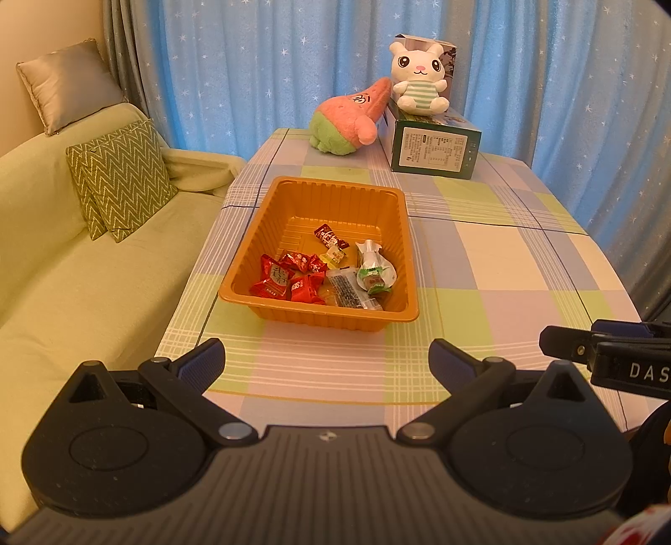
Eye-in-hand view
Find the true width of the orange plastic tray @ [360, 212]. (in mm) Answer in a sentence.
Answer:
For the orange plastic tray @ [360, 212], the width is 214 mm.
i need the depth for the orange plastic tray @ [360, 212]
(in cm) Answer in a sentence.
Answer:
The camera is separated from the orange plastic tray @ [360, 212] by 52.0 cm.
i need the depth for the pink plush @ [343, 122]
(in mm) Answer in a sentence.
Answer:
The pink plush @ [343, 122] appears at a camera distance of 670 mm.
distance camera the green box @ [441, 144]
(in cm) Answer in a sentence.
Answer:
The z-distance from the camera to the green box @ [441, 144] is 63.3 cm.
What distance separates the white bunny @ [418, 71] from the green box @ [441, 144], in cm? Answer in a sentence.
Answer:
The vector from the white bunny @ [418, 71] to the green box @ [441, 144] has a length of 17.6 cm.
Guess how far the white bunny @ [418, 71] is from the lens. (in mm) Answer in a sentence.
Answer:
The range from the camera to the white bunny @ [418, 71] is 565 mm.
